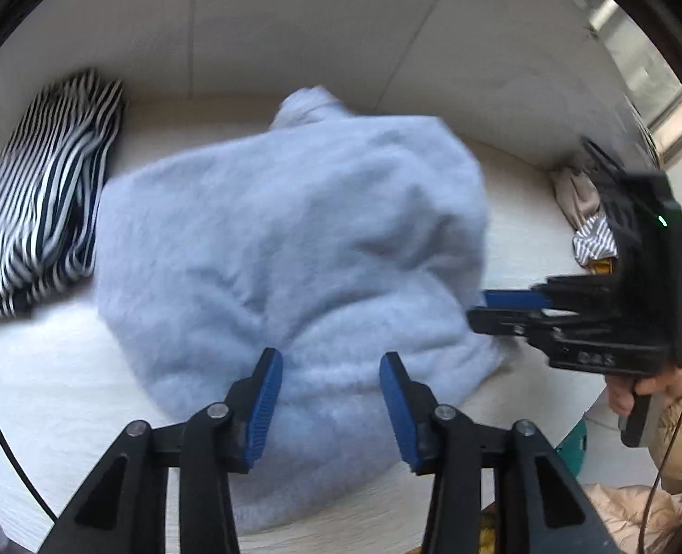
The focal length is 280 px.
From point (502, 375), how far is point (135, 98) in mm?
516

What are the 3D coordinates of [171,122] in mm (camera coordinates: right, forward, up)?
(-188, 237, 174)

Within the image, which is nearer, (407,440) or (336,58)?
(407,440)

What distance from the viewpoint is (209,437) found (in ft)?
0.20

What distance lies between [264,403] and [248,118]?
0.30m

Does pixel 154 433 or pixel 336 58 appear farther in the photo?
pixel 336 58

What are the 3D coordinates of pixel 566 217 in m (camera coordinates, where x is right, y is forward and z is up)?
(0.453, 0.424, 0.122)

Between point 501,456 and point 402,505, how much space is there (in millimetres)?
171

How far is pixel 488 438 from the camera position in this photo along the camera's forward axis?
6.7 cm

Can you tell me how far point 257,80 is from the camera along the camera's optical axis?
0.824ft

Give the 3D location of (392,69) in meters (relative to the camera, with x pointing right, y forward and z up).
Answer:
(0.062, 0.263, 0.246)

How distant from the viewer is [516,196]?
36.9 centimetres

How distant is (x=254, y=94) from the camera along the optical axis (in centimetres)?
27.1

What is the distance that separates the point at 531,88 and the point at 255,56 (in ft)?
1.24

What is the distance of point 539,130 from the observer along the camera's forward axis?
361mm

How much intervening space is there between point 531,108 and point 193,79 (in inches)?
18.84

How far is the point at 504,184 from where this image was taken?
36.9 cm

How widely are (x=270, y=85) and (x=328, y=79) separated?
6.7 cm

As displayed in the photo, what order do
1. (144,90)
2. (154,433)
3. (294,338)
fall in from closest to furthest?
1. (154,433)
2. (294,338)
3. (144,90)

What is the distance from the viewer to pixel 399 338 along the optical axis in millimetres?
149

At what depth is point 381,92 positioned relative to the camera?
0.978 feet

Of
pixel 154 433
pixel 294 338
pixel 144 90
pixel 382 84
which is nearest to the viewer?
pixel 154 433

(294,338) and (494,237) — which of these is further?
(494,237)
